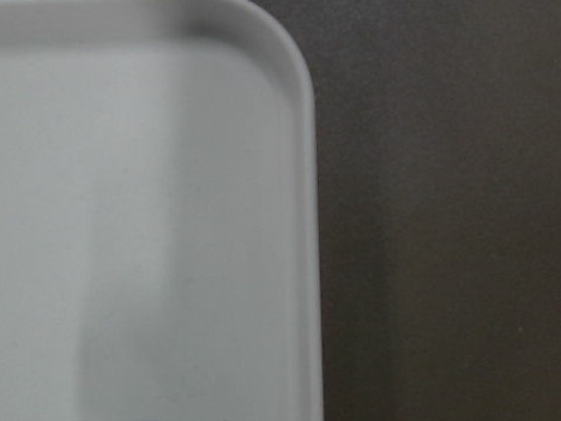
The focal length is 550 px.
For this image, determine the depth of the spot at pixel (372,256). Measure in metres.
0.161 metres
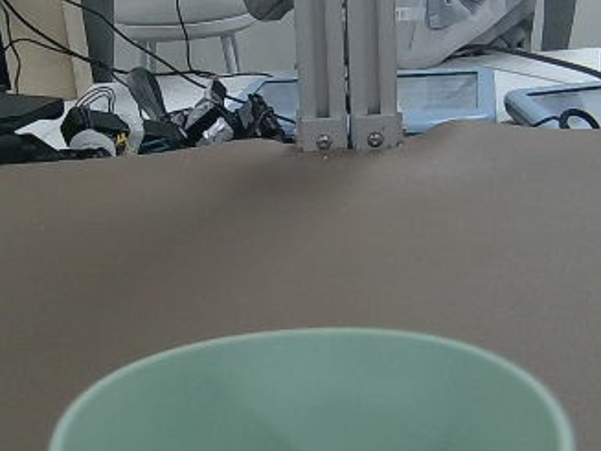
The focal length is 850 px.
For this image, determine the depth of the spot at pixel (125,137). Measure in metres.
0.770 metres
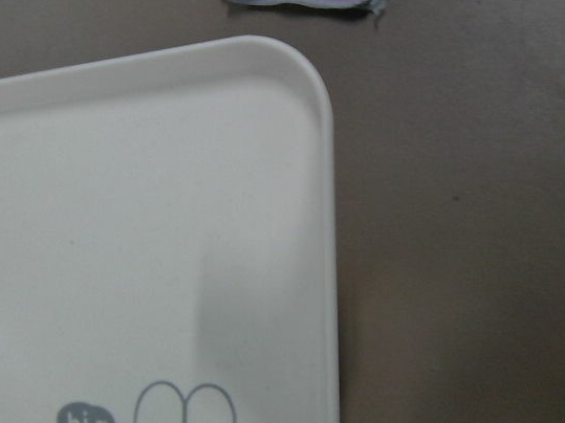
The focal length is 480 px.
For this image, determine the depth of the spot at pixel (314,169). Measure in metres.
0.189 metres
